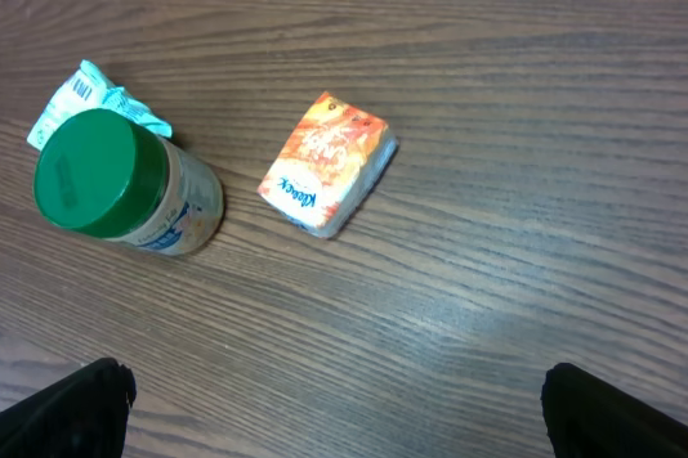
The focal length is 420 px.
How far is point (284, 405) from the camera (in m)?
0.241
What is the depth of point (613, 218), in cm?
21.7
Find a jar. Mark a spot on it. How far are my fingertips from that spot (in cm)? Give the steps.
Where the fingertips would meet: at (344, 383), depth: about 9.5 cm
Jar: at (126, 192), depth: about 20.4 cm
Forward = object depth - fingertip depth = 20.4 - 9.5 = 10.9 cm
Right of the fingertips: about -10.7 cm
Down from the fingertips: about -5.3 cm
Distance = sqrt(forward^2 + right^2 + down^2) = sqrt(10.9^2 + (-10.7)^2 + (-5.3)^2) = 16.2 cm
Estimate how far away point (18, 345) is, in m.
0.305
